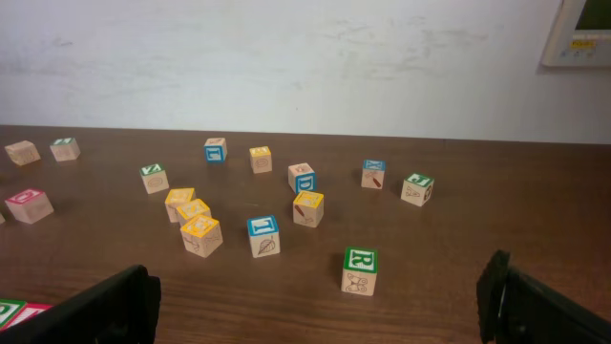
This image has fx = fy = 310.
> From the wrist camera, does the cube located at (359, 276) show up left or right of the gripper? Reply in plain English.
Right, no doubt.
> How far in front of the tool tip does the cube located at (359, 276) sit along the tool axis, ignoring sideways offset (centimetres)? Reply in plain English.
The cube located at (359, 276): 14.5 cm.
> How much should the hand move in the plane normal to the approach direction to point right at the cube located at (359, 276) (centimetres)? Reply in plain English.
It's 5.1 cm to the right and 13.3 cm down.
